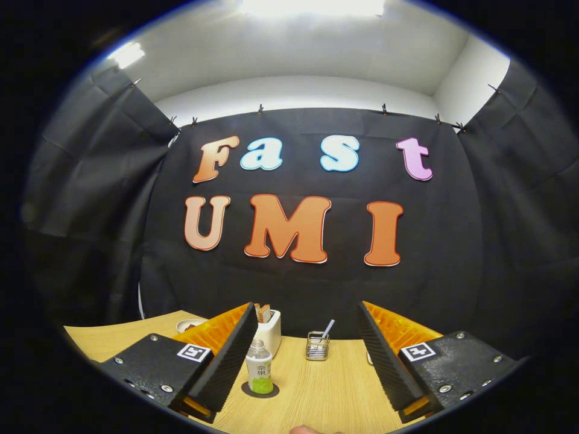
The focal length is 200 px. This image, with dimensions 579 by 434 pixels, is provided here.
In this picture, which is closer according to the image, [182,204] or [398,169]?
[398,169]

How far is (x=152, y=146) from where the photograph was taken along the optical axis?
3.575ft

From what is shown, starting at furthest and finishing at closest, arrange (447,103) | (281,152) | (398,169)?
(447,103), (281,152), (398,169)

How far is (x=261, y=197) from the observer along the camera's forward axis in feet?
2.824

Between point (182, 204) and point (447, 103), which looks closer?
point (182, 204)

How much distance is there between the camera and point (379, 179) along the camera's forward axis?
799 millimetres

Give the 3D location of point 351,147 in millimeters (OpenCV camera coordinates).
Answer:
(299, -399, 888)

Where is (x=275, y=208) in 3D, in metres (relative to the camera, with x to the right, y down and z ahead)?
(-0.060, -0.042, 0.827)

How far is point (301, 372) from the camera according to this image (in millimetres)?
384

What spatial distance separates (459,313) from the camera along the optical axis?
0.522 m

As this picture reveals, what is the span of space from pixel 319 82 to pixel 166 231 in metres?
2.127

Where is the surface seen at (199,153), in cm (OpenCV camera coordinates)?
(-58.2, -46.5, 111.1)

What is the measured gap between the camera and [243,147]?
1033mm

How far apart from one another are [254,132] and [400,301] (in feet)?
4.054

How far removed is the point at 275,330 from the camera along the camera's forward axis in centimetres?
53.7

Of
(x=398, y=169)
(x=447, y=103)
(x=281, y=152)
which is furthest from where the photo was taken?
(x=447, y=103)

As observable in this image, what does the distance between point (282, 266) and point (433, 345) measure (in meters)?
0.723

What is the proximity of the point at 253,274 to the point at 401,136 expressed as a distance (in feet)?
3.603

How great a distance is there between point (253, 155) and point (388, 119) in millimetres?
834

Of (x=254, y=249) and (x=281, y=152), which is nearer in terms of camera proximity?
(x=254, y=249)

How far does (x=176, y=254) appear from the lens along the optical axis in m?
0.909

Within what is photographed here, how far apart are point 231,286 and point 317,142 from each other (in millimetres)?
886

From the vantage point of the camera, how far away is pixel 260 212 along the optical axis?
83.5 cm
